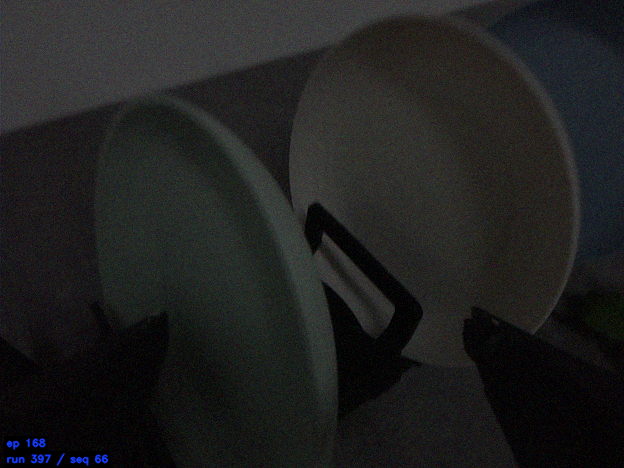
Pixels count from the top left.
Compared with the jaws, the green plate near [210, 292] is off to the left.
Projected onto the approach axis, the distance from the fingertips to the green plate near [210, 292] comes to 71 mm.
